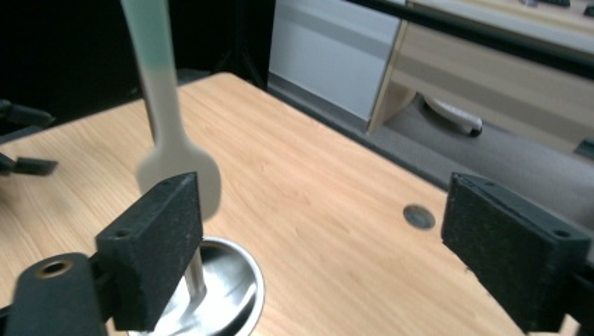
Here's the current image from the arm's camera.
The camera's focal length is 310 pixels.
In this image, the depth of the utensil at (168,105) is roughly 176mm.
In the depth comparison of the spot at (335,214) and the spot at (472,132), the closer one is the spot at (335,214).
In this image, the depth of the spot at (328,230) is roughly 420mm.
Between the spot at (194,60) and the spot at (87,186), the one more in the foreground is the spot at (87,186).
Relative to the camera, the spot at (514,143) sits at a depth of 1750mm.
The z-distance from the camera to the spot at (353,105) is 1620mm.
